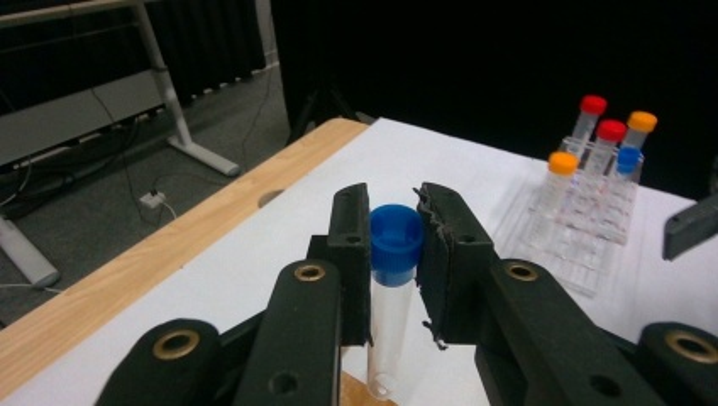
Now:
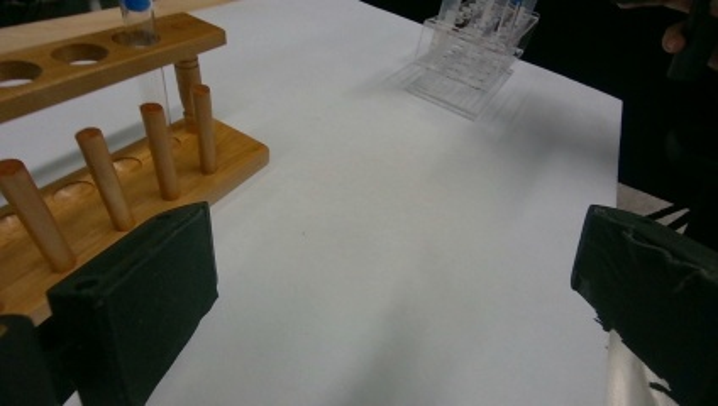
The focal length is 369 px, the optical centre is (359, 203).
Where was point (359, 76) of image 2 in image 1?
hidden
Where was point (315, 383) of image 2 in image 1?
out of view
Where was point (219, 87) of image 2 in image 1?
hidden
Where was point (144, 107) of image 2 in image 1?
out of view
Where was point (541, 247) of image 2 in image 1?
out of view
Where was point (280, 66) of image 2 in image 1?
hidden
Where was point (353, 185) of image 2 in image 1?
out of view
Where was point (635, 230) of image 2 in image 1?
on the gripper
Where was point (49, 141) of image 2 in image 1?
out of view
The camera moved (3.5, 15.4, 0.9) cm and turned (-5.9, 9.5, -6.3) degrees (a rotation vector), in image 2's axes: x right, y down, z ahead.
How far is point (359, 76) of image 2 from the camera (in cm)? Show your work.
Same point in image 1: hidden, so can't triangulate
Depth by eye ≈ 39.4 cm
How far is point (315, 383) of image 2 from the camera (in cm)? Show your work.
Same point in image 1: out of view, so can't triangulate
Depth by eye ≈ 16.7 cm
